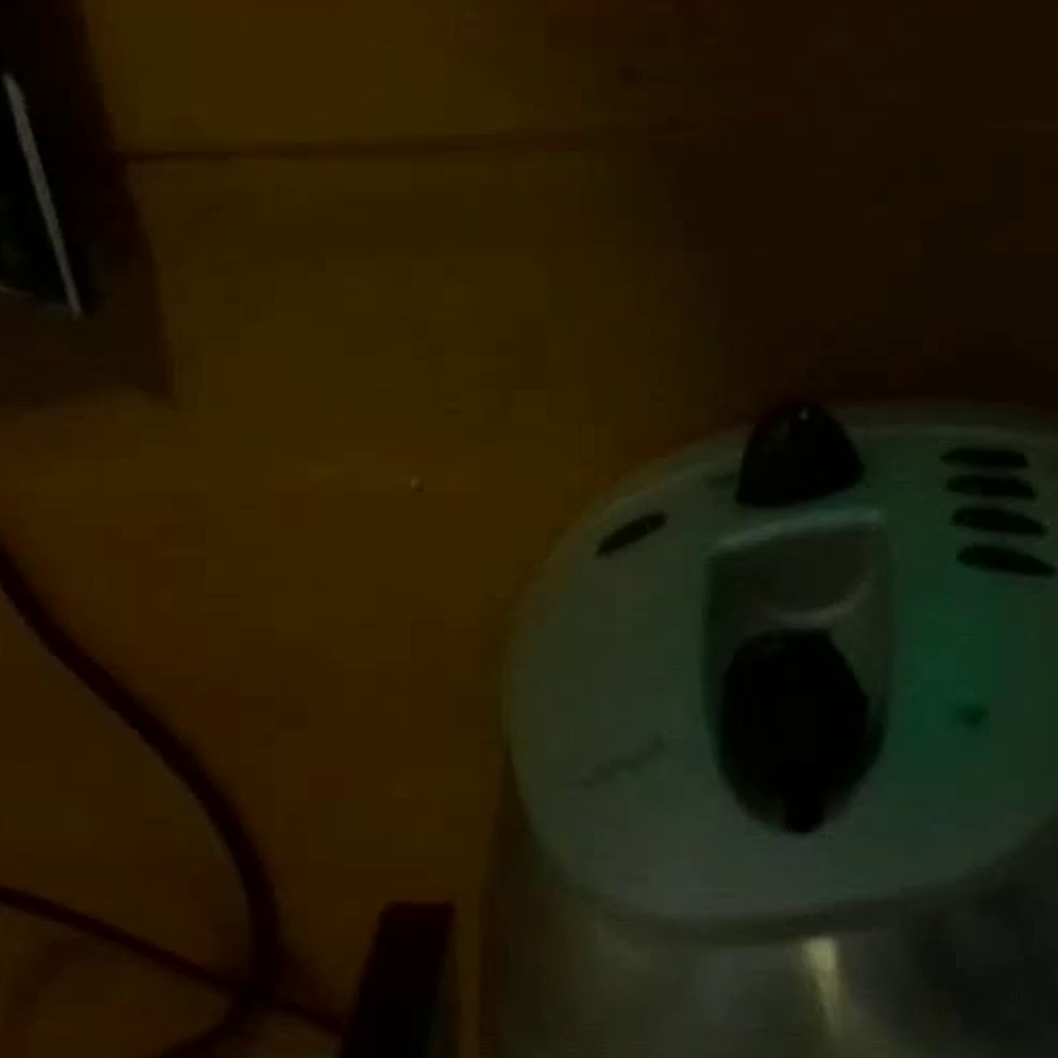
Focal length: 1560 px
An instruction says 'move ___ from the black lever near (797, 729) to reach the toaster near (624, 771)' in the camera's view. Which word would make it wrong, right or left? Return JSON.
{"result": "right"}

Someone faces the lens and wants the toaster near (624, 771). Starting from the black dial near (797, 460), which way should they reach, their left or right? Return JSON.
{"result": "right"}

If you crop this photo a little at a time from the top edge, which of the black lever near (797, 729) or the black dial near (797, 460) gets cut off first? Return JSON.
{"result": "the black dial"}

If your eyes travel down the frame, which of the black lever near (797, 729) or the black dial near (797, 460) is the final one they meet? Return JSON.
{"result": "the black lever"}

Using clock directions with 12 straight ahead, is the black lever near (797, 729) nearer 9 o'clock or 3 o'clock for someone in front of the camera facing it? Return JSON.
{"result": "9 o'clock"}

